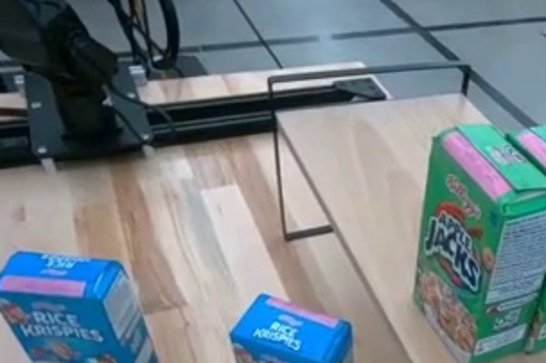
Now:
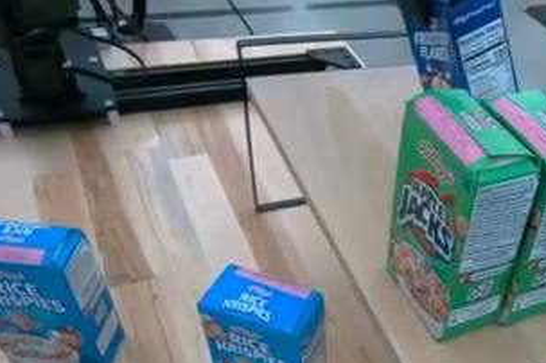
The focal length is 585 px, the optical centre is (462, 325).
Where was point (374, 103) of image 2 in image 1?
[400, 134]
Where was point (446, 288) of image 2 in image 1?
[472, 318]
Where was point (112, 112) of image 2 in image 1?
[147, 146]
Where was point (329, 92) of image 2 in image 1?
[356, 124]
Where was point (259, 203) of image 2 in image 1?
[287, 232]
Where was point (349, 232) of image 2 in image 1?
[376, 262]
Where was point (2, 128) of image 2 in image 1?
[45, 163]
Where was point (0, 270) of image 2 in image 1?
[43, 302]
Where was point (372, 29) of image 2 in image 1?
[398, 62]
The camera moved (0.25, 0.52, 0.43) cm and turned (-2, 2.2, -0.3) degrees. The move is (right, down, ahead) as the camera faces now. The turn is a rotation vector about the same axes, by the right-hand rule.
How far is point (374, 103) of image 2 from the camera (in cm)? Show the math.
Match in image 1: (400, 134)
Lens distortion: small
Corrected for the turn = (400, 134) rotated by (2, -2.2, 0.3) degrees = (377, 110)
Shift in y = 110 - 103 = 7 px, too small to triangulate
Depth ≈ 52.7 cm
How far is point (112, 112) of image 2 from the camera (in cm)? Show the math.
Match in image 1: (147, 146)
Lens distortion: small
Corrected for the turn = (147, 146) rotated by (2, -2.2, 0.3) degrees = (115, 117)
Shift in y = 117 - 112 = 5 px, too small to triangulate
Depth ≈ 67.9 cm
